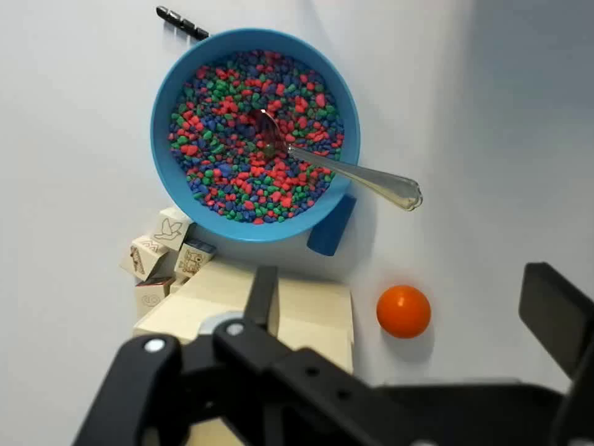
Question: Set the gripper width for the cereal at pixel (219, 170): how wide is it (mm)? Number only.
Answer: 148

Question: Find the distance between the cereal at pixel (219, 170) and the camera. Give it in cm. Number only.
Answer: 41.4

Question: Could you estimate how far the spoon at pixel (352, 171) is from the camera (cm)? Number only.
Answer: 35.4

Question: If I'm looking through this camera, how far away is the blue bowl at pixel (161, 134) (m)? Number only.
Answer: 0.399

